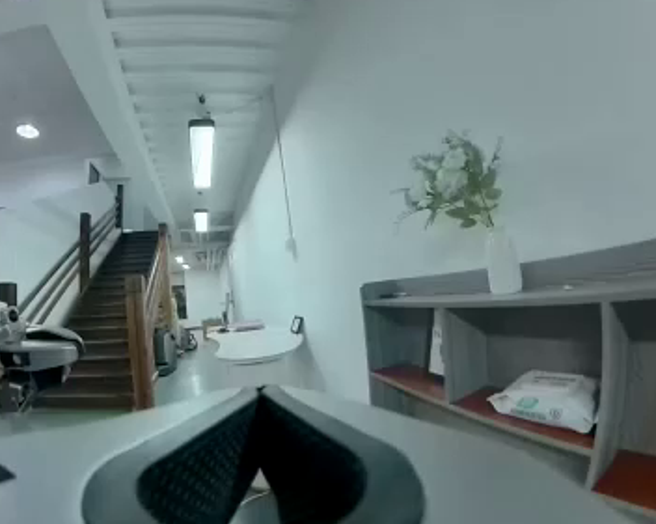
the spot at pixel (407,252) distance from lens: 2.8 feet
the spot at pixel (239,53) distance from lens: 5.1 feet
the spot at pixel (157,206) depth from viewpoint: 11.1 feet
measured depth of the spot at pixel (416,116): 2.5 feet
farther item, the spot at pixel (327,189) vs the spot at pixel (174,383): The spot at pixel (174,383)
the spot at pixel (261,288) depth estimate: 8.9 feet
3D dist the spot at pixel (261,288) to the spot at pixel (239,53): 6.7 feet
